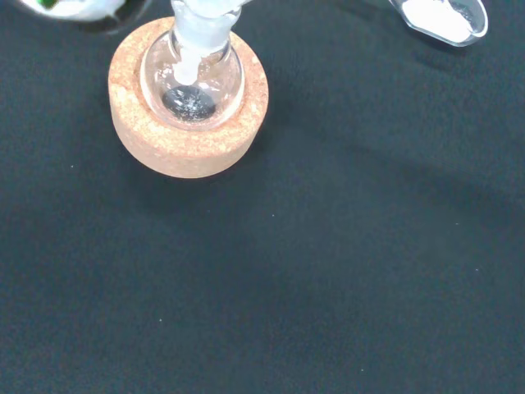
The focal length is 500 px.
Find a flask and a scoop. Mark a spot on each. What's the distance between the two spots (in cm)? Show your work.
Flask: at (190, 82), depth: about 22.9 cm
Scoop: at (439, 18), depth: about 32.7 cm
Offset in the image plane: about 16.0 cm
Depth offset = 32.7 - 22.9 = 9.8 cm
Straight-line distance = sqrt(offset in the image plane^2 + depth offset^2) = sqrt(16.0^2 + 9.8^2) = 18.8 cm
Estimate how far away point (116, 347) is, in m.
0.23
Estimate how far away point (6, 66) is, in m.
0.26
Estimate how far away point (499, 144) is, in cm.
31.9
